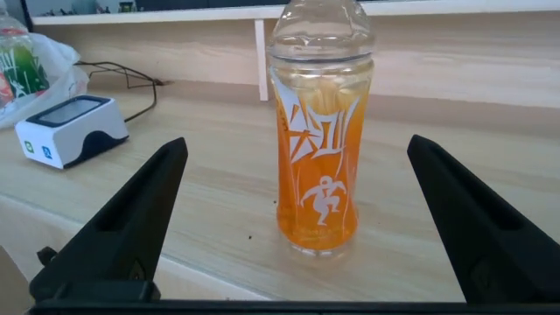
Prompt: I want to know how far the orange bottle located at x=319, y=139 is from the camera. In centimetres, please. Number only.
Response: 16.3

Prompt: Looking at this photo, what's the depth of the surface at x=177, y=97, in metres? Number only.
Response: 0.654

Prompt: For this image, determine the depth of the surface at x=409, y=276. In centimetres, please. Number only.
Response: 22.5

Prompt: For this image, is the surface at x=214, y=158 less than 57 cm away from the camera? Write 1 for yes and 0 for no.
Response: 1

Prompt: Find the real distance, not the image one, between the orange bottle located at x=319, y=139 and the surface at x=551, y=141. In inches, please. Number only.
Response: 16.5

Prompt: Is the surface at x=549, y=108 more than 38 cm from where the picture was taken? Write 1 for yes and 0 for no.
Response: 1

